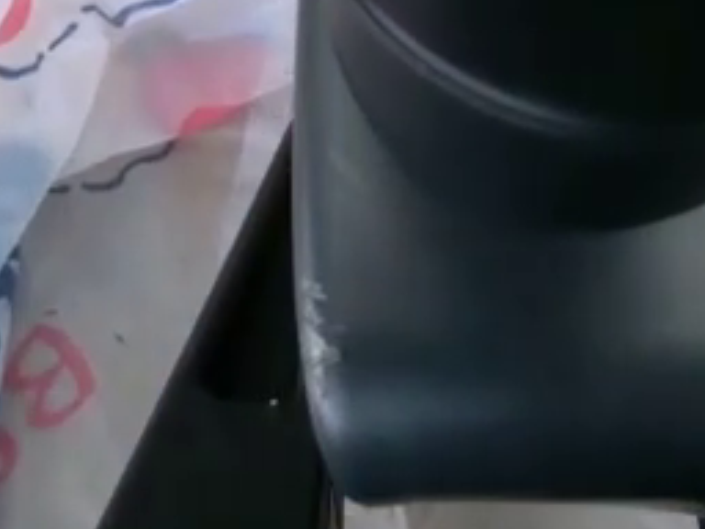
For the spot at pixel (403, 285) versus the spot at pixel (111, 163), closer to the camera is the spot at pixel (403, 285).
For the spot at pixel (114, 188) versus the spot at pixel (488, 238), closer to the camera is the spot at pixel (488, 238).
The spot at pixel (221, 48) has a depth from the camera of 14.8 cm.
